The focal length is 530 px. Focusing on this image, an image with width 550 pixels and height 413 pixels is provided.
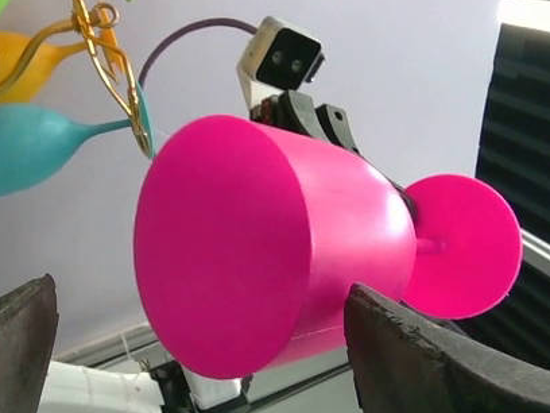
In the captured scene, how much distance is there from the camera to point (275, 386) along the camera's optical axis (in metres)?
2.794

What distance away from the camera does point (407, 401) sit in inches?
4.00

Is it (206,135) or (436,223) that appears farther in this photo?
(436,223)

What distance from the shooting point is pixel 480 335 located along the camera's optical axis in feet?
9.983

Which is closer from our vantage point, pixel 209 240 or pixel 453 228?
pixel 209 240

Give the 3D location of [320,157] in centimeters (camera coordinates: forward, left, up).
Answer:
(17.0, -1.4, 1.5)

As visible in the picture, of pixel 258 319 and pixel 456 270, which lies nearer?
pixel 258 319

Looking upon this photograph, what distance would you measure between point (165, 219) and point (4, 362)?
3.65 inches

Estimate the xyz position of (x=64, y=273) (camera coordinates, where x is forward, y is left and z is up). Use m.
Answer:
(0.748, 0.312, -0.099)

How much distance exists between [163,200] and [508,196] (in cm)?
256.8

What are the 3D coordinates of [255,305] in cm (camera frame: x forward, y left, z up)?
(15.5, 0.6, -2.9)

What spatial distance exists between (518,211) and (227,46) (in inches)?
84.41

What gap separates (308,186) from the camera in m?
0.151

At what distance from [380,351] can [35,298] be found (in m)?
0.082

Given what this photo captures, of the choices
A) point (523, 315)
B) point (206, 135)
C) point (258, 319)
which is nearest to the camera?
point (258, 319)

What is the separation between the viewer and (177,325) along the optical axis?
181mm

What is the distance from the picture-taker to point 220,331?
0.165 metres

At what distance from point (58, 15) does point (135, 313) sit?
0.470 meters

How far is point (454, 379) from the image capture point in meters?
0.084

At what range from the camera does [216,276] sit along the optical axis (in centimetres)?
16.8

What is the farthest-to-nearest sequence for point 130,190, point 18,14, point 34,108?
point 130,190 → point 18,14 → point 34,108

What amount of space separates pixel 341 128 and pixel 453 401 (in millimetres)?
294

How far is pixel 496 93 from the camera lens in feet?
8.012
